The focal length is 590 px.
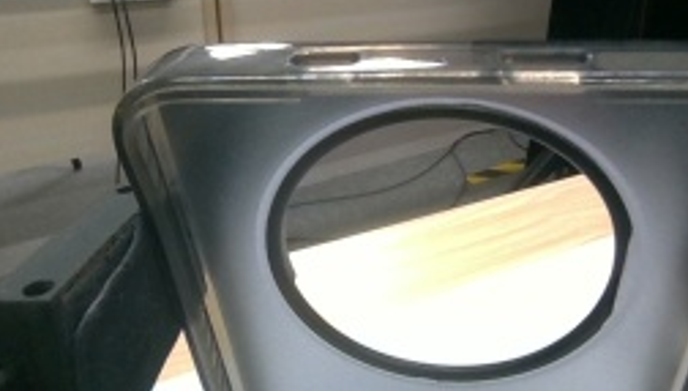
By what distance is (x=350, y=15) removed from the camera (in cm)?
154.3

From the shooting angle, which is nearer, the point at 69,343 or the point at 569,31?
the point at 69,343

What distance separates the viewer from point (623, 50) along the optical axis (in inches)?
2.53

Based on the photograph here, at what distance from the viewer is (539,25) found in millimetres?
1905

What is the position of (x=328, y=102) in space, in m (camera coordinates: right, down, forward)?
(-0.002, -0.011, 0.067)

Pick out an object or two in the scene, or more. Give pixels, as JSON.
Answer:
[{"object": "large round cutout", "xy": [451, 241]}]

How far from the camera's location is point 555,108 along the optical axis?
6.4 cm

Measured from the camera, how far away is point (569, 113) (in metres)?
0.064

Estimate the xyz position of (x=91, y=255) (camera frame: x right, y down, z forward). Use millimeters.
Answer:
(-29, 7, 71)

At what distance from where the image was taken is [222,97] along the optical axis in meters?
0.068

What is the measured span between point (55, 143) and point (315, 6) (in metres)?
0.682

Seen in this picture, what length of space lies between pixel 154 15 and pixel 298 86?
133.9cm

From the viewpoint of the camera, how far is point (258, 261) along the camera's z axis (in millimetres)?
80

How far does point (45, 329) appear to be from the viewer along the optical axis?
2.54 inches

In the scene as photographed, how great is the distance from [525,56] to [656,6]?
1571mm

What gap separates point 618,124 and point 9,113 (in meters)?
1.384

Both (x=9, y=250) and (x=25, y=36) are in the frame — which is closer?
(x=25, y=36)

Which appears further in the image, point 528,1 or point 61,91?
point 528,1
